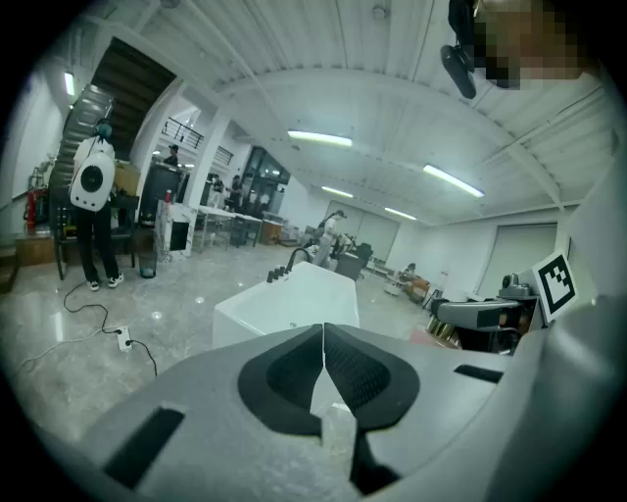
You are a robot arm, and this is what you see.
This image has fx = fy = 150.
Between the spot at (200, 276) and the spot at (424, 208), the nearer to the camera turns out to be the spot at (200, 276).
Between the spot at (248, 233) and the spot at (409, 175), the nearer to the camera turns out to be the spot at (409, 175).
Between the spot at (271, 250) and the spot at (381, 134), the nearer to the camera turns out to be the spot at (381, 134).
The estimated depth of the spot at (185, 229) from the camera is 1.8 meters.
